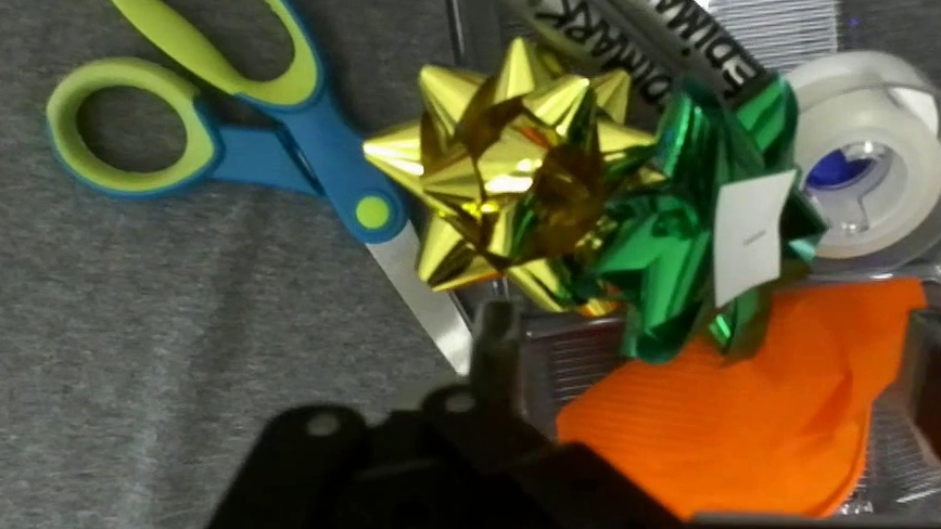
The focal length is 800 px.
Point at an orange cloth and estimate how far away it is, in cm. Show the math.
Location: (736, 437)
Edges: (557, 424), (876, 396)
Apparent size = sqrt((876 - 557)^2 + (424 - 396)^2) = 320 px
Real size ≈ 8.1 cm
Depth = focal length * real size / apparent size = 800 * 8.1 / 320 = 20.2 cm
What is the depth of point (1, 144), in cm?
23.9
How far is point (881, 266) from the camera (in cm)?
20.9
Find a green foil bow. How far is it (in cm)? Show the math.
Location: (722, 146)
Edges: (634, 356), (793, 96)
Apparent size = sqrt((793 - 634)^2 + (356 - 96)^2) = 305 px
Real size ≈ 6.6 cm
Depth = focal length * real size / apparent size = 800 * 6.6 / 305 = 17.3 cm
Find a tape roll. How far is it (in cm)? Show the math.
Location: (881, 128)
Edges: (862, 51), (909, 262)
Apparent size = sqrt((909 - 862)^2 + (262 - 51)^2) = 216 px
Real size ≈ 5.6 cm
Depth = focal length * real size / apparent size = 800 * 5.6 / 216 = 20.7 cm
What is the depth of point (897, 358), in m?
0.19
